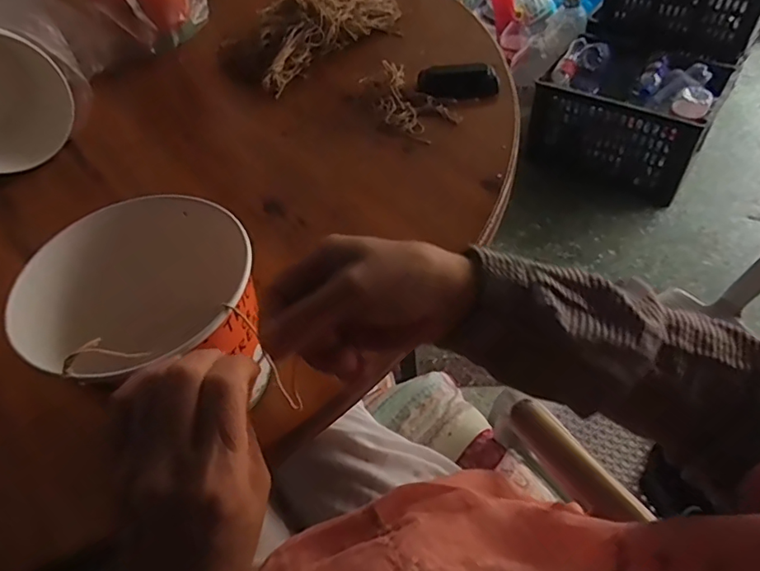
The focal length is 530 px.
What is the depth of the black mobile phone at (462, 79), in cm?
71.9
